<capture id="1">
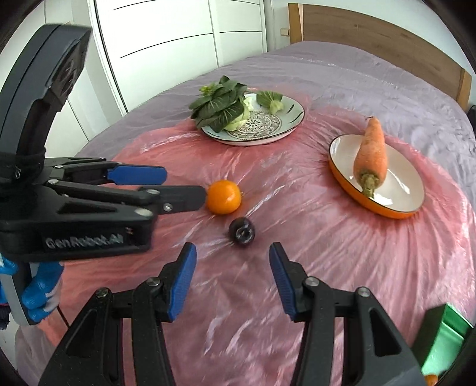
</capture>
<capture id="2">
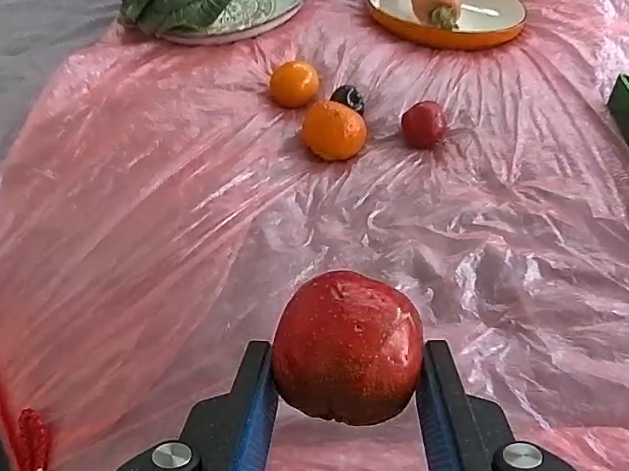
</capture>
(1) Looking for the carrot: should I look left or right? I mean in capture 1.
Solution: right
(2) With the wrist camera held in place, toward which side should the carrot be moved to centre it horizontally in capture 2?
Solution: left
